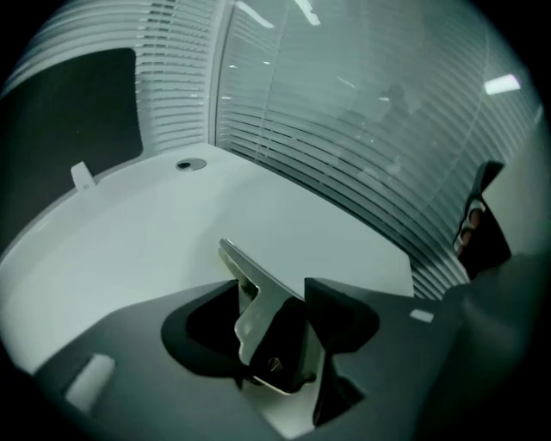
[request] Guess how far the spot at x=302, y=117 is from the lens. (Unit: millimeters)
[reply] ~238mm
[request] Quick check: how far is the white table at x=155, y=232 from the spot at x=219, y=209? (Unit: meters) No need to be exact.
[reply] ~0.09m
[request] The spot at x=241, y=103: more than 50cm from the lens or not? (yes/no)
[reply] no
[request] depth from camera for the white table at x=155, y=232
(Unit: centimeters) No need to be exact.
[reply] ~13cm
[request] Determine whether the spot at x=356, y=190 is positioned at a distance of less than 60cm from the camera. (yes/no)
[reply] yes
